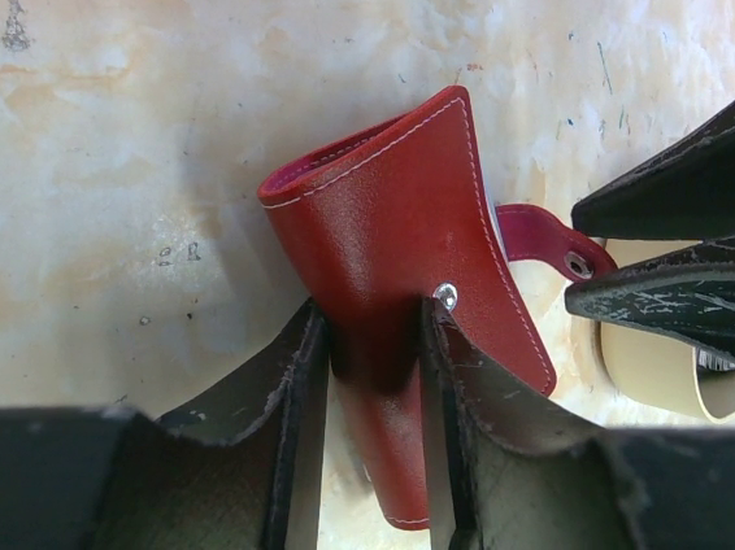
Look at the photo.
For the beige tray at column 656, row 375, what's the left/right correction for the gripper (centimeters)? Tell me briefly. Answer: Should be 12 centimetres to the right.
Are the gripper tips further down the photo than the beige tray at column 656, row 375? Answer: No.
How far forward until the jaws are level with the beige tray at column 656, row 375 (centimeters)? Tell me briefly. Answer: Something like 2 centimetres.
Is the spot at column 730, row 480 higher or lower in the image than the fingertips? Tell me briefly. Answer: In the image, the spot at column 730, row 480 appears lower than the fingertips.
